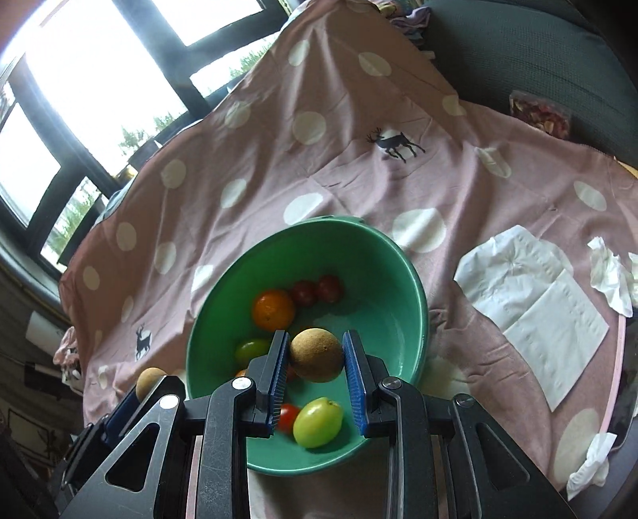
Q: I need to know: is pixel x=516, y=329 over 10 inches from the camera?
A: no
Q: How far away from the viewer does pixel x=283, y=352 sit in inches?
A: ~4.0 inches
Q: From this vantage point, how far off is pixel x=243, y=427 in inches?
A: ~2.6 inches
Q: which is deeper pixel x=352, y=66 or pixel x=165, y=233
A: pixel x=165, y=233
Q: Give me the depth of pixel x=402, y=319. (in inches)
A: ~7.4 inches
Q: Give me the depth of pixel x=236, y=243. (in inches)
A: ~15.2 inches
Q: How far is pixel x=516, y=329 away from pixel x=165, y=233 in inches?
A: ~23.5 inches
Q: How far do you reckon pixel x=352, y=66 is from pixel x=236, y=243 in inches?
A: ~15.5 inches
